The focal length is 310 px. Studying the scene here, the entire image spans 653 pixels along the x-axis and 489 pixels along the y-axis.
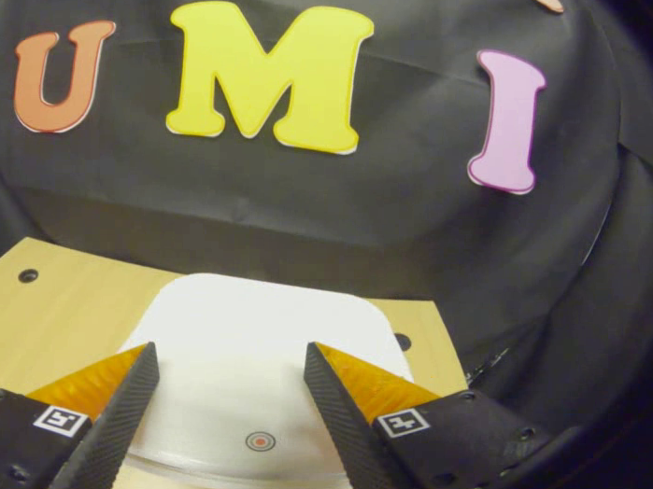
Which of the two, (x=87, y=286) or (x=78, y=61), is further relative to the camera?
(x=87, y=286)

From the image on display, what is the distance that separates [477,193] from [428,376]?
1.357 feet

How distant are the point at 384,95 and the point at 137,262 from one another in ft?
2.220

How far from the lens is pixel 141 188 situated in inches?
20.06

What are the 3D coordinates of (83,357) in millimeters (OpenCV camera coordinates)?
(-396, 245, 355)

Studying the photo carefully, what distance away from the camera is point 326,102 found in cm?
45.3

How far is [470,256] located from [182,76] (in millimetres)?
722

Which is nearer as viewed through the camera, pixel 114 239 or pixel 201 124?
pixel 201 124

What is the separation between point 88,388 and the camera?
0.244 ft

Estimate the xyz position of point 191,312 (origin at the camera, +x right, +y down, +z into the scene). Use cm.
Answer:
(-10.1, 6.2, 20.9)

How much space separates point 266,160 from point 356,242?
249 millimetres

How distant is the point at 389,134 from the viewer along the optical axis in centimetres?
48.4

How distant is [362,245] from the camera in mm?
602

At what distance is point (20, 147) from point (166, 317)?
71.2 centimetres

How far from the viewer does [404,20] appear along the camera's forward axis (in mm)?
366

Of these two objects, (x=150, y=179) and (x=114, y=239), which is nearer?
(x=150, y=179)

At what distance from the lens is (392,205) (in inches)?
21.76

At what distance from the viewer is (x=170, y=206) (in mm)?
538

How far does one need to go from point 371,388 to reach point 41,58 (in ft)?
2.747

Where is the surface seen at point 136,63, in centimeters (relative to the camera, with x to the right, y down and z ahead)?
(-32.5, -38.7, 37.2)

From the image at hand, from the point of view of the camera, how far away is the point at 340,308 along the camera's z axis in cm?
26.3
